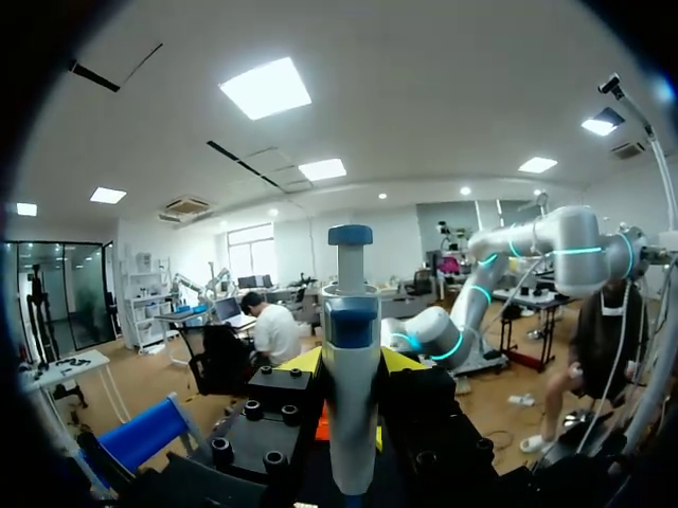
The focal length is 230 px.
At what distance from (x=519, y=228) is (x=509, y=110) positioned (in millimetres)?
2194

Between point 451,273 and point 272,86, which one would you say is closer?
point 272,86

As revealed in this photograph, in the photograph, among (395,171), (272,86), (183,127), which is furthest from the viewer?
(395,171)

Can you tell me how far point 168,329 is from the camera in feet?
11.688

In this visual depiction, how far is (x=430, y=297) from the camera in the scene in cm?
465.2

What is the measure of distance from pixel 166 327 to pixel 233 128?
4192 millimetres

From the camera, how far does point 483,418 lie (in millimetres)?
1161

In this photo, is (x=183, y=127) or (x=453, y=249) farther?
(x=453, y=249)

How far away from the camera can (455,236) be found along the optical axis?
2.276 metres

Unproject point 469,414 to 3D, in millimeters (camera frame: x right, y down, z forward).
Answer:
(927, 1155, 1269)

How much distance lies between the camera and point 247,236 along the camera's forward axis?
5.634 m

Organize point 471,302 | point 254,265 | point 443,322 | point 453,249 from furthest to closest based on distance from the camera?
point 254,265 > point 453,249 > point 471,302 > point 443,322

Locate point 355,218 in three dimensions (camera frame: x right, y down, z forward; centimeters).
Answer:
(14.0, -112.7, 538.3)

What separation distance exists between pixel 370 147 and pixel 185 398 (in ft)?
12.002

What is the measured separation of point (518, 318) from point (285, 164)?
14.935 ft

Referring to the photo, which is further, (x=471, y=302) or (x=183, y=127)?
(x=183, y=127)

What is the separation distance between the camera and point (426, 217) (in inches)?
207.80

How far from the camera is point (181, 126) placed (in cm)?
134.6

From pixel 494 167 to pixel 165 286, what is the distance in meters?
6.898

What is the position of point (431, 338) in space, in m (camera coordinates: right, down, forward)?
(0.185, 0.166, 0.467)

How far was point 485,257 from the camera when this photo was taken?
0.651 metres

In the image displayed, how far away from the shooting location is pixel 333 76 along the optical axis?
1.280 m

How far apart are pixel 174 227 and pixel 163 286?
4.920 feet
